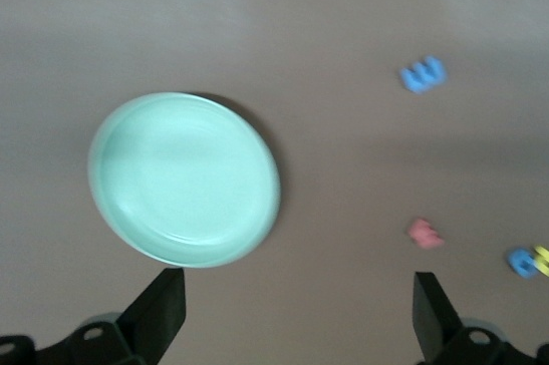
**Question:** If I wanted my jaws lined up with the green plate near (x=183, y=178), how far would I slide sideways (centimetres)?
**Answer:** 15 to the left

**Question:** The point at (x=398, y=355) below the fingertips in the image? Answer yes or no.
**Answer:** yes

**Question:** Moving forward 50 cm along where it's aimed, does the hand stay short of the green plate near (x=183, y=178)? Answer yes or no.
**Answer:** no

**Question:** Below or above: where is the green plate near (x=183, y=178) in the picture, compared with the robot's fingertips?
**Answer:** above

